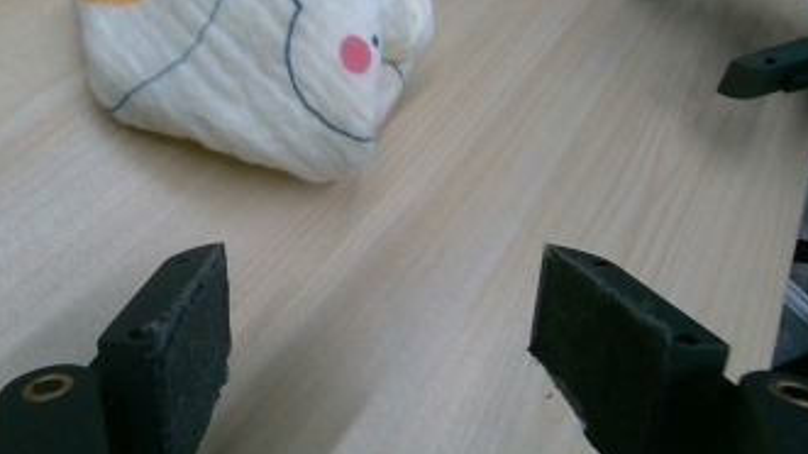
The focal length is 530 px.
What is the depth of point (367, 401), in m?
0.135
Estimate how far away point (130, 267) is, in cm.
12.7
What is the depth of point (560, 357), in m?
0.093
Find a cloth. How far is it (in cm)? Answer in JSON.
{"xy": [252, 50], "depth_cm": 12.1}
